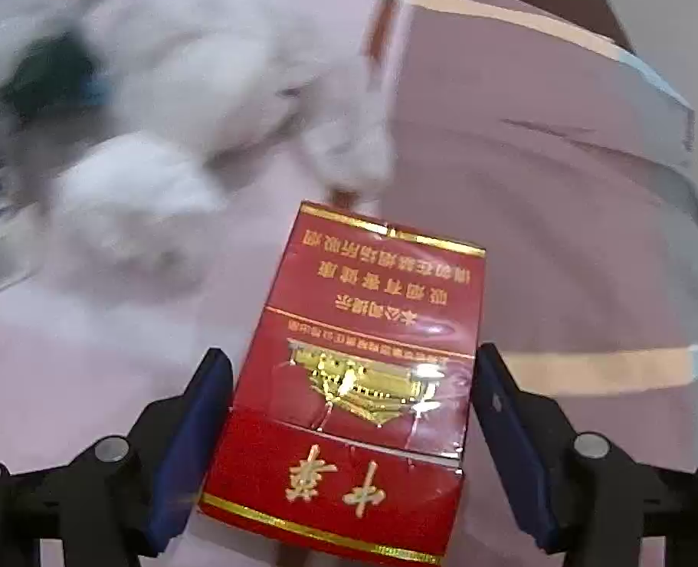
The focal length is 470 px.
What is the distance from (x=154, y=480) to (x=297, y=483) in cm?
3.4

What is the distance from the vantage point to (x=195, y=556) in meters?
0.109

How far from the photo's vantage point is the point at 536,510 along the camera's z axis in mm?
70

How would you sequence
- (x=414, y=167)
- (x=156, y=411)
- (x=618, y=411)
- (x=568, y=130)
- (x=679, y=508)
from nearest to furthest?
(x=679, y=508), (x=156, y=411), (x=618, y=411), (x=414, y=167), (x=568, y=130)

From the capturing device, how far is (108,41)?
129 millimetres

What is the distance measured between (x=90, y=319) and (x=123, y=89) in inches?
2.92

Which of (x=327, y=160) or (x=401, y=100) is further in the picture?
(x=401, y=100)

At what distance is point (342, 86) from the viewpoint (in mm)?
154

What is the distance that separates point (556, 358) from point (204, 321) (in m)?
0.115

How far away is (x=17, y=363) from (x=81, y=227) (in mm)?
55

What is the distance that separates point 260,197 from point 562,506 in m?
0.132

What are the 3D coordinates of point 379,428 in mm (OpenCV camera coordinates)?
(7, 33, 104)

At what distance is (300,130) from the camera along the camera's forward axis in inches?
6.67

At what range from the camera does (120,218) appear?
109 millimetres

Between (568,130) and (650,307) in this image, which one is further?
(568,130)

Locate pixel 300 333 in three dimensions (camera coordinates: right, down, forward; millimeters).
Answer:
(-12, 12, 115)

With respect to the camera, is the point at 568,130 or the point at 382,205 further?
the point at 568,130

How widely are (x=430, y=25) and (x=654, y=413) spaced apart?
0.208m

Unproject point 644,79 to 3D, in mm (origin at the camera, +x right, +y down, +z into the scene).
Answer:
(186, -123, 231)

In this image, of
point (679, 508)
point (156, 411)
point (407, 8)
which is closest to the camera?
point (679, 508)

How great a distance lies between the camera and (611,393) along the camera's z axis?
0.144 meters

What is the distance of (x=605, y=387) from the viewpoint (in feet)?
0.475

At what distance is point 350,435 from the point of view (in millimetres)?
102
